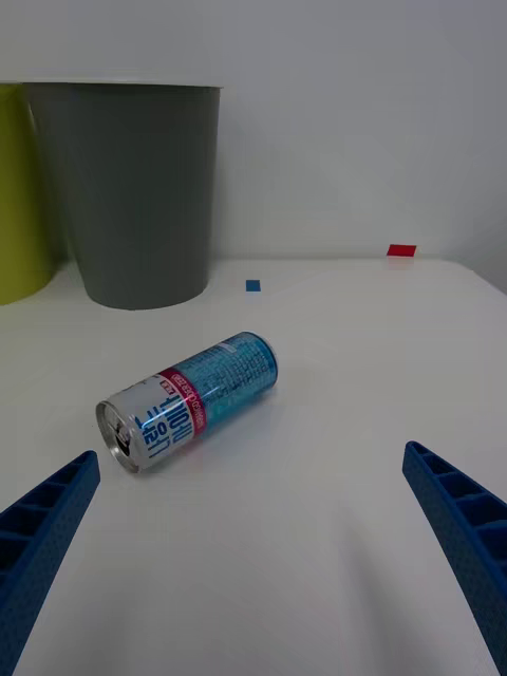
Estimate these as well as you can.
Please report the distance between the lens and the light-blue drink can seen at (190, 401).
27.6 centimetres.

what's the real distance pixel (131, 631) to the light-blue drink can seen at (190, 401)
12.8 centimetres.

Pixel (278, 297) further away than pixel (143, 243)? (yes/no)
Yes.

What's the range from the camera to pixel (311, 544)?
23.6 centimetres.

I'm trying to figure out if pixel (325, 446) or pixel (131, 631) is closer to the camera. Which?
Pixel (131, 631).

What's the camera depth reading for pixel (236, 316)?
48.0 centimetres.

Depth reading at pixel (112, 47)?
49.6 centimetres.

